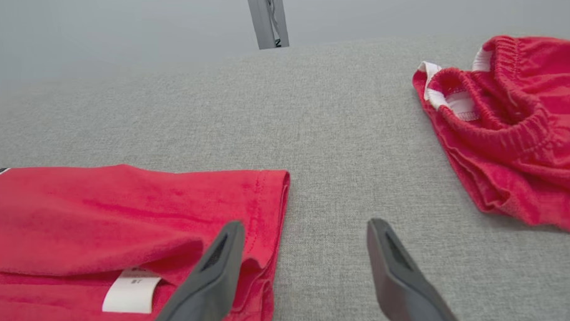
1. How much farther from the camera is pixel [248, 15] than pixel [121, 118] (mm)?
Approximately 329 mm.
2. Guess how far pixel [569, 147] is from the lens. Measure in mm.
Approximately 145 mm.
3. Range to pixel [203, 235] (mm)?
Approximately 168 mm.
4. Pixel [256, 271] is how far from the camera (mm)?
Approximately 147 mm.
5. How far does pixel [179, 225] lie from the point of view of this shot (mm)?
Approximately 176 mm.
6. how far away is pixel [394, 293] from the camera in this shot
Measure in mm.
Approximately 77 mm.
